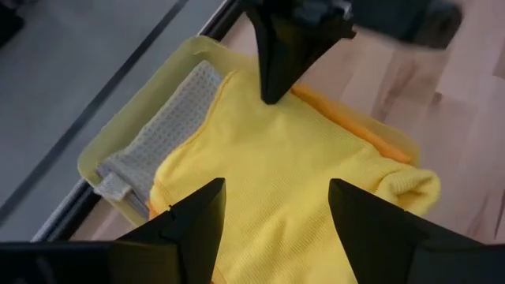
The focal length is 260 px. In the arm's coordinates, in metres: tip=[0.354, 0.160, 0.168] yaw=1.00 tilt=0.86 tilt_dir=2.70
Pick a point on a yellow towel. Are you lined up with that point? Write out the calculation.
Yellow towel: pixel (275, 165)
Going straight down, the gripper lands at: (287, 226)
Gap right in the image ≈ -0.007 m
Gap up in the image ≈ 0.050 m
Image right, in the arm's axes = (cos(yaw), sin(yaw)) = (cos(1.00), sin(1.00)) = (0.540, 0.841)
Image up, in the arm's axes = (-sin(yaw), cos(yaw)) = (-0.841, 0.540)
Move = gap right × image right + gap up × image up = -0.007 × (0.540, 0.841) + 0.050 × (-0.841, 0.540) = (-0.046, 0.021) m
Target = tip + move = (0.354, 0.160) + (-0.046, 0.021) = (0.308, 0.181) m
Distance to move = √((-0.046)² + 0.021²) = 0.051 m
Lined up (within 0.02 m)? 0.051 ≥ 0.02, so no
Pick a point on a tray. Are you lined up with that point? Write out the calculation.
Tray: pixel (170, 75)
Going straight down, the gripper lands at: (287, 226)
Gap right in the image ≈ -0.121 m
Gap up in the image ≈ 0.170 m
Image right, in the arm's axes = (cos(yaw), sin(yaw)) = (cos(1.00), sin(1.00)) = (0.540, 0.841)
Image up, in the arm's axes = (-sin(yaw), cos(yaw)) = (-0.841, 0.540)
Move = gap right × image right + gap up × image up = -0.121 × (0.540, 0.841) + 0.170 × (-0.841, 0.540) = (-0.208, -0.010) m
Target = tip + move = (0.354, 0.160) + (-0.208, -0.010) = (0.146, 0.150) m
Distance to move = √((-0.208)² + (-0.010)²) = 0.208 m
Lined up (within 0.02 m)? 0.208 ≥ 0.02, so no
